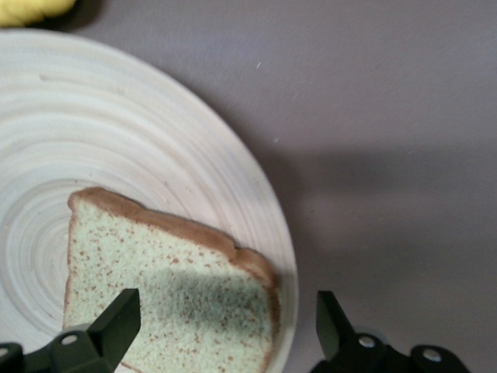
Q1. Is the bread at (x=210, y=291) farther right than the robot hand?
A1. No.

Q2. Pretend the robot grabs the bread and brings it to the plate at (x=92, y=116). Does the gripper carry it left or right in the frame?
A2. left

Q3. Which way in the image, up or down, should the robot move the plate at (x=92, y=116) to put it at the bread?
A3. down

